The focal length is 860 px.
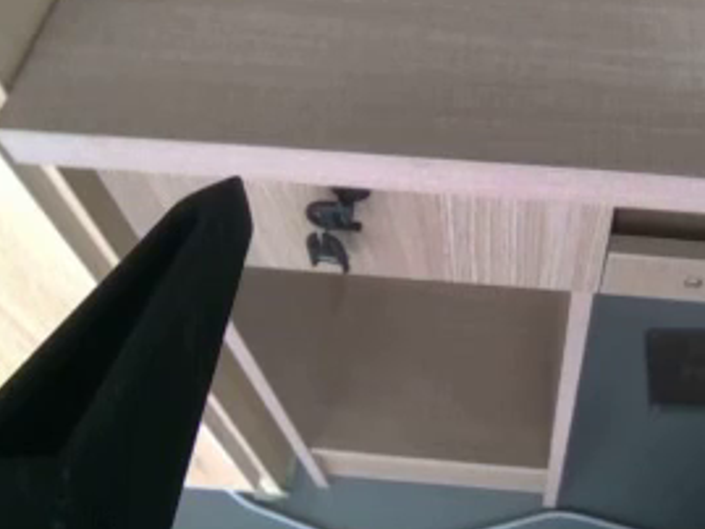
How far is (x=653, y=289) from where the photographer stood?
50.8cm

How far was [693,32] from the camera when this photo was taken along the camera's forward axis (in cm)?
43.3

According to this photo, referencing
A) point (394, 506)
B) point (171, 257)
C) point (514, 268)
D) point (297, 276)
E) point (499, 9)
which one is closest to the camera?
point (171, 257)

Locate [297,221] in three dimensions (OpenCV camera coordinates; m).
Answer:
(-0.028, -0.023, 0.486)

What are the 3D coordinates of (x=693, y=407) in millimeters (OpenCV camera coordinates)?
(424, 180, 1027)

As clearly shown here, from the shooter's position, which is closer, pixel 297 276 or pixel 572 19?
pixel 572 19

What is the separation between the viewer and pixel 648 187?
0.40m

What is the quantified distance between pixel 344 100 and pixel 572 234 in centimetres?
14.6

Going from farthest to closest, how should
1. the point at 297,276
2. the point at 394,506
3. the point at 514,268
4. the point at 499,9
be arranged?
1. the point at 394,506
2. the point at 297,276
3. the point at 514,268
4. the point at 499,9

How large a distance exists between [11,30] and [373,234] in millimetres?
212

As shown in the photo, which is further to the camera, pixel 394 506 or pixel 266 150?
pixel 394 506

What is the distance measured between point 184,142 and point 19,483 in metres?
0.36

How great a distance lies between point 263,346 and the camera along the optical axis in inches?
30.26

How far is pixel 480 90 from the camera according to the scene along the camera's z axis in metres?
0.43

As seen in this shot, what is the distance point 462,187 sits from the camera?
420 millimetres

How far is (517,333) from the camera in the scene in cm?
99.5

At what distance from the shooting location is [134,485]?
97 millimetres

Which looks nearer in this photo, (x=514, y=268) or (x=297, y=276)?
(x=514, y=268)

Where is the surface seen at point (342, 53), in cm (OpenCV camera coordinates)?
(-0.4, -10.9, 45.3)

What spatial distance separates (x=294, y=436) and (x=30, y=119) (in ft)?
1.72

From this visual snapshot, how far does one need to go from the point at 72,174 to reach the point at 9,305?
0.561ft

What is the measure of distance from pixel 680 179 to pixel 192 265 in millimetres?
328

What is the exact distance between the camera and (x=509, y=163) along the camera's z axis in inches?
15.80
